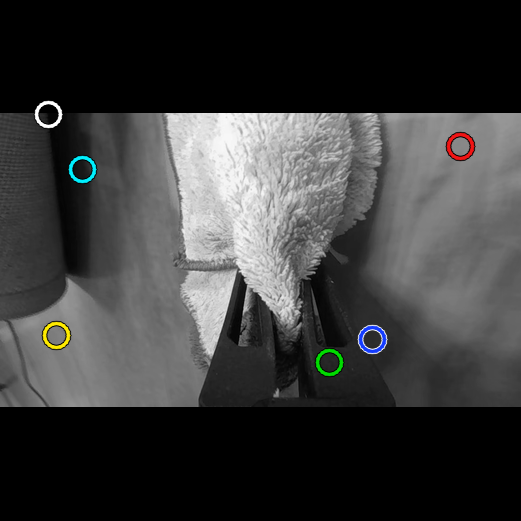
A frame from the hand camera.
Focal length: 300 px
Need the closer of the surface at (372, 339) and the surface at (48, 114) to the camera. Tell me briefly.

The surface at (372, 339), I think.

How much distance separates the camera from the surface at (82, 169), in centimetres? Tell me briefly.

21.7cm or so.

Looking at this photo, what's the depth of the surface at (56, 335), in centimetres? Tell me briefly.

It's about 46.8cm away.

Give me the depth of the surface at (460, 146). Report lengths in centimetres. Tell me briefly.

Estimated at 8.7cm.

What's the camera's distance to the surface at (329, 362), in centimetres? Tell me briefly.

Somewhere near 7.6cm.

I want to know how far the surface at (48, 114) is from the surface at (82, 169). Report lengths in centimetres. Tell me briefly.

Roughly 4.7cm.

